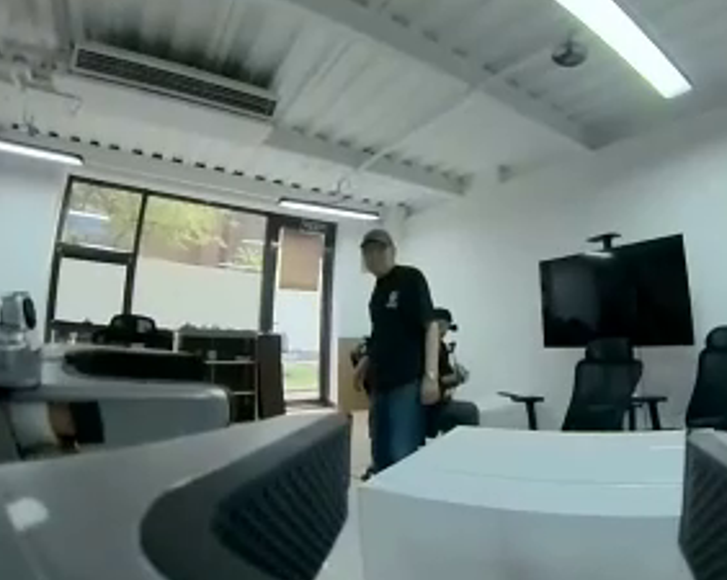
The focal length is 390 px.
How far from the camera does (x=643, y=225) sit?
2.668m

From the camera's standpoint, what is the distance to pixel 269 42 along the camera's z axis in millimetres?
2649

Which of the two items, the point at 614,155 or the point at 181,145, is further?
the point at 181,145

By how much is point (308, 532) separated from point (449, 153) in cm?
426.8

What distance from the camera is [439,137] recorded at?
3.667m

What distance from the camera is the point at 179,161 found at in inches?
184.42

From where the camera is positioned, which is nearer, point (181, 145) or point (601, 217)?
point (601, 217)

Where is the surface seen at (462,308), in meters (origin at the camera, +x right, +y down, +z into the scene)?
(1.101, 0.223, 4.406)

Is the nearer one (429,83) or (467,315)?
(429,83)

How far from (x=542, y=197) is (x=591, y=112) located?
105.1 cm

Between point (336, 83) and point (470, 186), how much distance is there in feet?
7.110

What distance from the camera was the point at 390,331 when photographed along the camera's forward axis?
6.915 ft

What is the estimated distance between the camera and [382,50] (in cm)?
229.5

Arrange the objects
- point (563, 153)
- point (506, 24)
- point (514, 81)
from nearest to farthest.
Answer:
point (506, 24) < point (514, 81) < point (563, 153)

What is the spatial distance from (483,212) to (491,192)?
26.0 cm

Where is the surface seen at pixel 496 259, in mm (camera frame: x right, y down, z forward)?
(1408, -315, 4062)

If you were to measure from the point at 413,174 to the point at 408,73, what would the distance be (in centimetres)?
170.8

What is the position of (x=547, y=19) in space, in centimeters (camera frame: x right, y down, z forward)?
(107.9, -175.8, 193.5)

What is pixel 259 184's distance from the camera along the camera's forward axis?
499.9 centimetres

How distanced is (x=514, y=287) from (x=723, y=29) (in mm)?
3031

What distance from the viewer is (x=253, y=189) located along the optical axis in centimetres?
495.5

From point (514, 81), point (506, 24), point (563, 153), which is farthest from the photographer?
point (563, 153)

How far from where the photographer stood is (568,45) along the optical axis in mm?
2036
